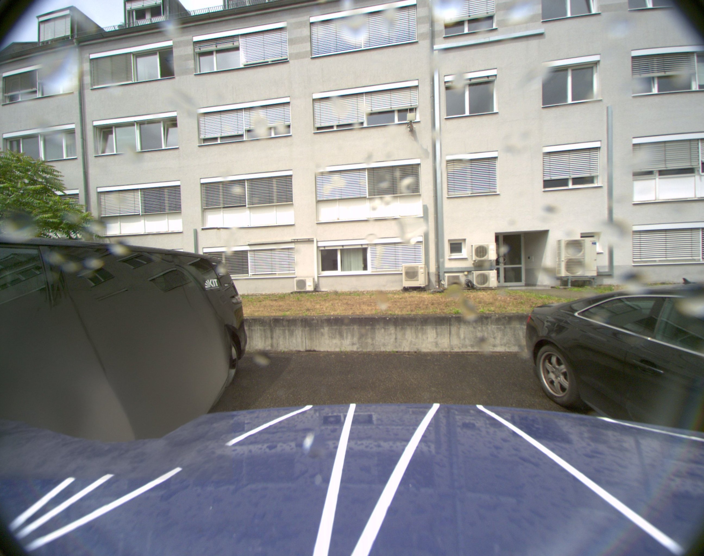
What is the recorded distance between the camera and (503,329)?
4.25 m

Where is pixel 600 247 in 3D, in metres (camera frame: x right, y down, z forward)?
(9.00, -1.20, 9.00)

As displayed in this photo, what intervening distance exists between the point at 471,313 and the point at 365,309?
2.57 metres

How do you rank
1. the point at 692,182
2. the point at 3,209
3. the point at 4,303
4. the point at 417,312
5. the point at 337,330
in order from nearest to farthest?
the point at 4,303 < the point at 337,330 < the point at 417,312 < the point at 3,209 < the point at 692,182

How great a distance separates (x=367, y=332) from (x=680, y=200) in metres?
12.6

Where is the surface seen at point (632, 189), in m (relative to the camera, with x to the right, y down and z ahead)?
(9.82, -3.22, 8.71)

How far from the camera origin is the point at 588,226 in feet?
29.3

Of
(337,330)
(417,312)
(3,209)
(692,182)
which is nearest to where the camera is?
(337,330)

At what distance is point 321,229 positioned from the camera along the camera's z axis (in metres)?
10.2

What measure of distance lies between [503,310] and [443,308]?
1.27 m

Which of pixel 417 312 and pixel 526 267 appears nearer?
pixel 417 312

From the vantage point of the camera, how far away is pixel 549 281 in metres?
9.31

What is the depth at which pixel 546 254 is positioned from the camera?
370 inches

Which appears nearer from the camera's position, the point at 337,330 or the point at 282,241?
the point at 337,330

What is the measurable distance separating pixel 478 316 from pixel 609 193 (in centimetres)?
844

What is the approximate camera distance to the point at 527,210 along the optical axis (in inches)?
361

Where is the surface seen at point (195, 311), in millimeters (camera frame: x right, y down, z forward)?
(-1903, 366, 2977)

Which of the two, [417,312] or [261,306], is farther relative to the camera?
[261,306]

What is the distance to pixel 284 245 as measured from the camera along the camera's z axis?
1042 cm

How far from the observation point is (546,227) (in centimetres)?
910

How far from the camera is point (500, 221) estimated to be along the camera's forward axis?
9303 mm

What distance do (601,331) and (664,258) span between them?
10762mm

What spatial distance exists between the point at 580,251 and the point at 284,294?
36.1ft
